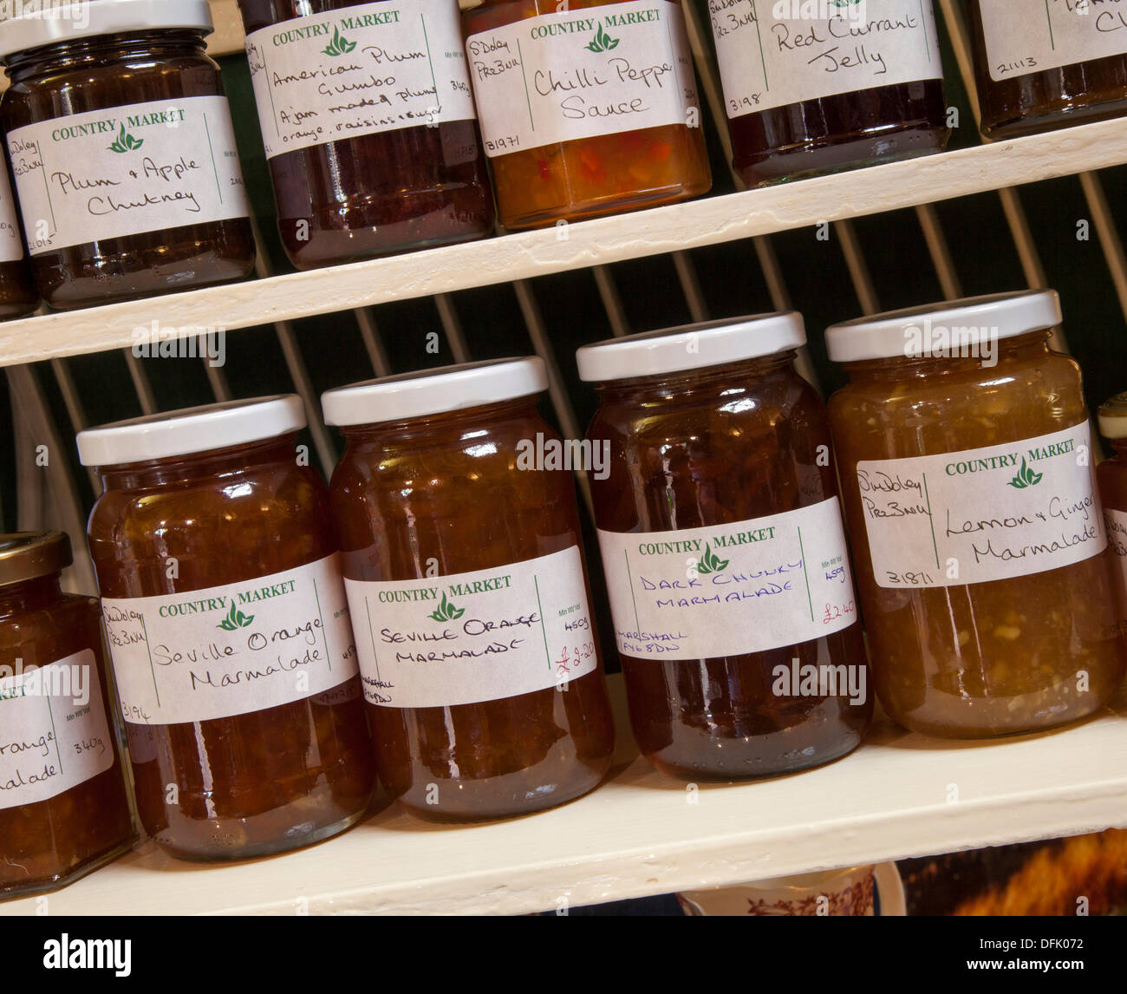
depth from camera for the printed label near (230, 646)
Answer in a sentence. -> The printed label near (230, 646) sits 17.5 inches from the camera.
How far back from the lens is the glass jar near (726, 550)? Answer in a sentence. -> The glass jar near (726, 550) lies at roughly 17.3 inches from the camera.
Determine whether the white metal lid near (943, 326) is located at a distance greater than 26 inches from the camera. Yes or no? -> no
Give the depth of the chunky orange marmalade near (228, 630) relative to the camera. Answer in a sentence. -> The distance between the camera and the chunky orange marmalade near (228, 630) comes out to 17.5 inches.
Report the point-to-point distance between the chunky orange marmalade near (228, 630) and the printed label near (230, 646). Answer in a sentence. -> The real-world distance between the chunky orange marmalade near (228, 630) and the printed label near (230, 646) is approximately 0.2 inches.
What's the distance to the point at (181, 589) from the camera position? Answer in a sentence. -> Seen from the camera, the point at (181, 589) lies at a depth of 17.6 inches.
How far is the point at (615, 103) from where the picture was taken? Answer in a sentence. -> The point at (615, 103) lies at roughly 17.4 inches from the camera.
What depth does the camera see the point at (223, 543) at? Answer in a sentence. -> From the viewpoint of this photo, the point at (223, 543) is 17.6 inches away.
